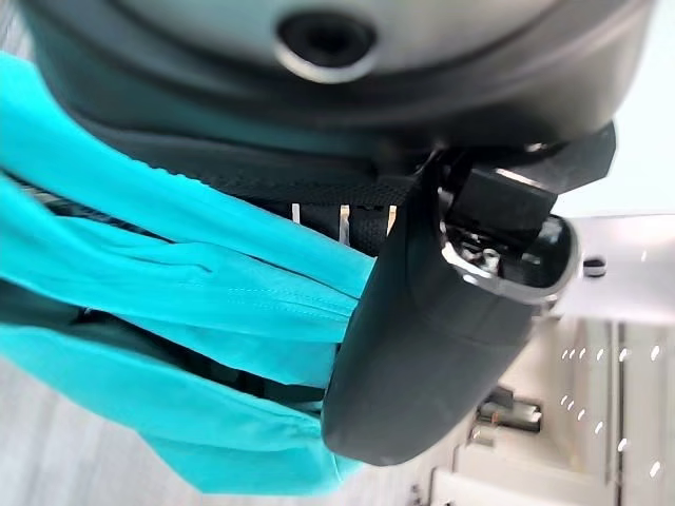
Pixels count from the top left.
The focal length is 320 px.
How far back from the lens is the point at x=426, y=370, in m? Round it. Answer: 0.07 m
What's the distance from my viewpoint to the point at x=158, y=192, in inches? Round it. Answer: 4 in
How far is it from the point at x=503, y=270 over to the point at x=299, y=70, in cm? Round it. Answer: 5 cm
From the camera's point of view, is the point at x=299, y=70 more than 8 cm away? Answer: No
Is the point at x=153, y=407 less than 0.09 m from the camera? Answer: No
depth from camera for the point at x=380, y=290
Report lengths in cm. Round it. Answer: 7 cm
